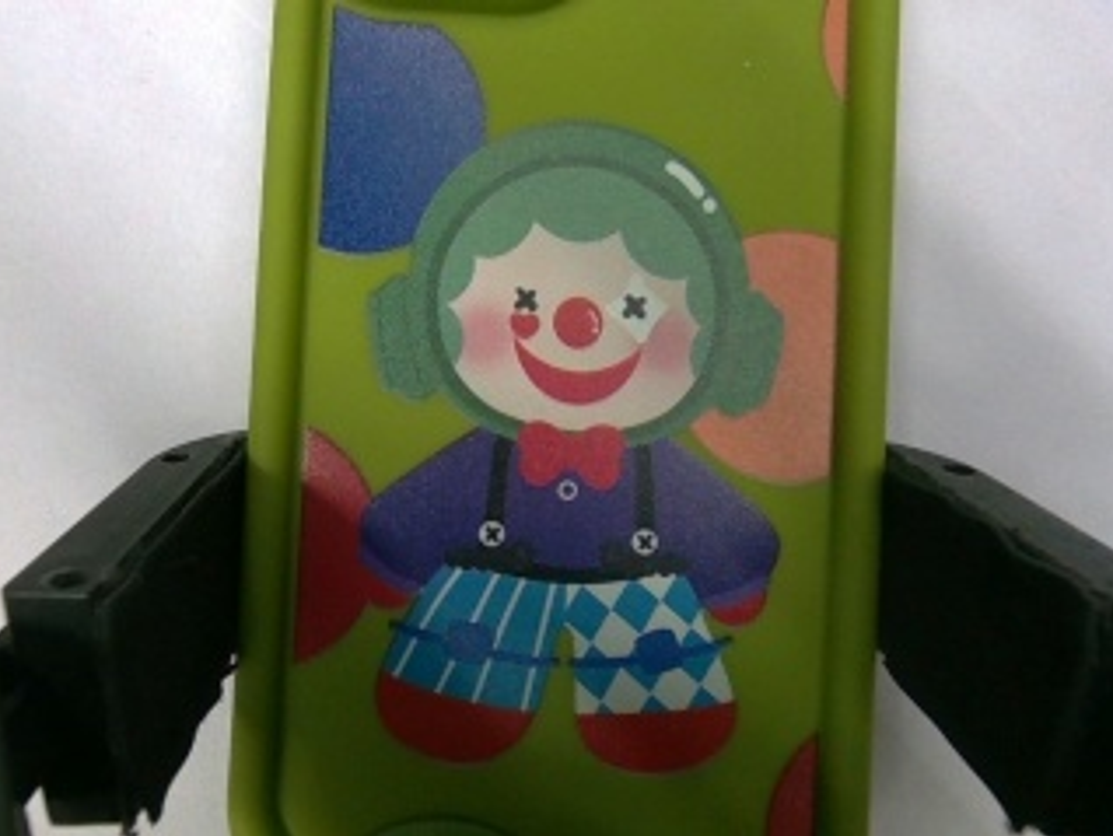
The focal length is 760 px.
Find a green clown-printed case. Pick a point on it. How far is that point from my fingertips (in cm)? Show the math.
Where the fingertips would meet: at (536, 464), depth ≈ 11.2 cm
Green clown-printed case: at (565, 424), depth ≈ 8.1 cm
Ahead = object depth - fingertip depth = 8.1 - 11.2 = -3.1 cm
Right of the fingertips ≈ 0.1 cm
Down from the fingertips ≈ -0.6 cm
Straight-line distance = √(ahead² + right² + down²) = √((-3.1)² + 0.1² + (-0.6)²) = 3.2 cm
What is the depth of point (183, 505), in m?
0.073
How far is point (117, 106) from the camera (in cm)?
10.4
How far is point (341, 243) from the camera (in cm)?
8.2
